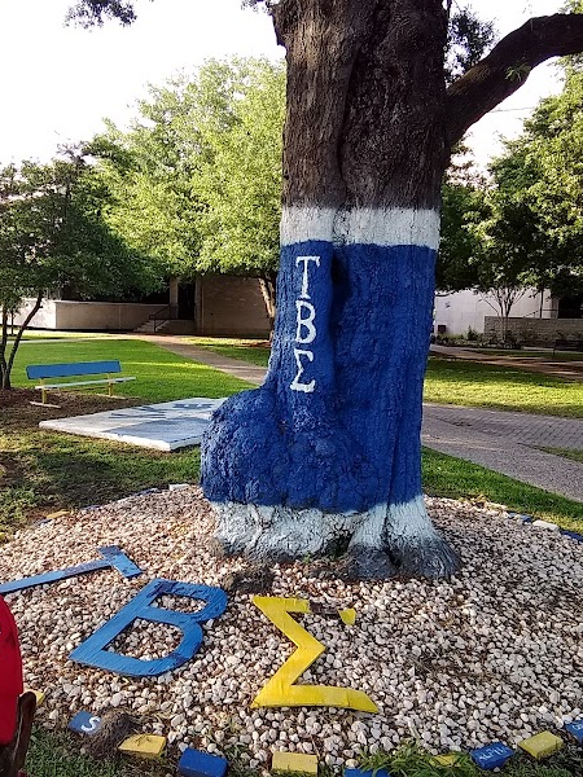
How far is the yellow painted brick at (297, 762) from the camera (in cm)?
253.3
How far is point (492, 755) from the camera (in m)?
2.617
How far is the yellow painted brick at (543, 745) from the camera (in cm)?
269.3
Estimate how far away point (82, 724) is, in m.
2.734
